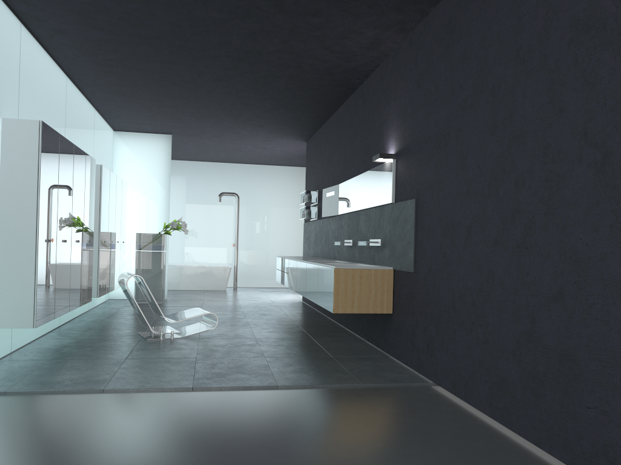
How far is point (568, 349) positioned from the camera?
331 centimetres

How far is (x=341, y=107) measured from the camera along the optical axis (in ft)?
30.9

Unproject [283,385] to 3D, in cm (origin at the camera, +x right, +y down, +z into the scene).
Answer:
(-25, 132, 503)

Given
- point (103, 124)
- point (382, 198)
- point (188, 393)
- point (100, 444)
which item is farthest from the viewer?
point (103, 124)

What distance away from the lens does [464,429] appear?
3987 mm

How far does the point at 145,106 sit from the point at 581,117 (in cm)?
826

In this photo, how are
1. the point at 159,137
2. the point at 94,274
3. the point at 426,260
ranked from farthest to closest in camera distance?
the point at 159,137 → the point at 94,274 → the point at 426,260

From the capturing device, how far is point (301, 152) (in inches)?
561

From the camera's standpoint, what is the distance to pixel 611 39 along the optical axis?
302 centimetres

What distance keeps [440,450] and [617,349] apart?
1300mm

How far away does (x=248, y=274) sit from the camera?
16.4 meters

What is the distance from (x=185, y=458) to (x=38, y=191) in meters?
3.71

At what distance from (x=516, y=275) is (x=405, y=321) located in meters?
2.30

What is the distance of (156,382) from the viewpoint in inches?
197

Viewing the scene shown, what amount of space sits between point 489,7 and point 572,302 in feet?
8.37

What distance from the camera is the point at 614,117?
9.80ft

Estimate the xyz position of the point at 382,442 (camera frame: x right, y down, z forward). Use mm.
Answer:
(496, 1357, 3677)

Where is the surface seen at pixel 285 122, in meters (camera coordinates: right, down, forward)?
(-0.50, -2.45, 10.75)

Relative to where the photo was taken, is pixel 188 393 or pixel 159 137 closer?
pixel 188 393

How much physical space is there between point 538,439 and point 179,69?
6535 millimetres

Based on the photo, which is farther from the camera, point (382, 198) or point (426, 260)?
point (382, 198)

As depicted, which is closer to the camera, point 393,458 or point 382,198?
point 393,458

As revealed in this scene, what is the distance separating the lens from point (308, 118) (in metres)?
10.4
